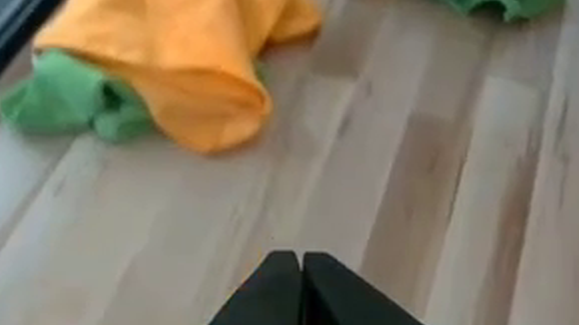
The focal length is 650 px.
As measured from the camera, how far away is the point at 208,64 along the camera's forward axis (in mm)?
447

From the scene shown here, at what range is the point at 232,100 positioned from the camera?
0.44 meters

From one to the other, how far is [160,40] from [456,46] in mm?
224

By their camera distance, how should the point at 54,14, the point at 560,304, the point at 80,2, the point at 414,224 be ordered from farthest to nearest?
1. the point at 54,14
2. the point at 80,2
3. the point at 414,224
4. the point at 560,304

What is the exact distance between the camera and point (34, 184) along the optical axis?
442 millimetres

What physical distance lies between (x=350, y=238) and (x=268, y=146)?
3.62 inches

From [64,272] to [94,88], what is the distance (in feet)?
0.42

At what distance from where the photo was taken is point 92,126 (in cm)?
47.0

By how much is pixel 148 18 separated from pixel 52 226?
174 mm

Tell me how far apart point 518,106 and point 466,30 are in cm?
8.4

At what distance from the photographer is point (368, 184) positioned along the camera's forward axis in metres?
0.43

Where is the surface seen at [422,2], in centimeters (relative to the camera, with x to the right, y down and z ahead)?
(10.7, -13.0, 53.6)

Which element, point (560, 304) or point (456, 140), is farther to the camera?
point (456, 140)

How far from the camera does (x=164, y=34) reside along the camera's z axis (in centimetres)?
47.9

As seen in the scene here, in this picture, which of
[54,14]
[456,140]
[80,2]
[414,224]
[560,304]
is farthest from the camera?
[54,14]

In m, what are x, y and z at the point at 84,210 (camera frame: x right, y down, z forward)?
(-0.138, 0.032, 0.427)

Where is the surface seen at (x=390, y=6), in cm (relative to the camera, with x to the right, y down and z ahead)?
(8.1, -12.7, 53.5)

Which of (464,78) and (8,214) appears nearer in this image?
(8,214)

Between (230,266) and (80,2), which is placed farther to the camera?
(80,2)

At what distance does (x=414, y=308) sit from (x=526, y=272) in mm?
70

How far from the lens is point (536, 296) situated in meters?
0.38

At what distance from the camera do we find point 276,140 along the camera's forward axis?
455 mm

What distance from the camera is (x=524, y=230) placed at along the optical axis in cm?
40.4
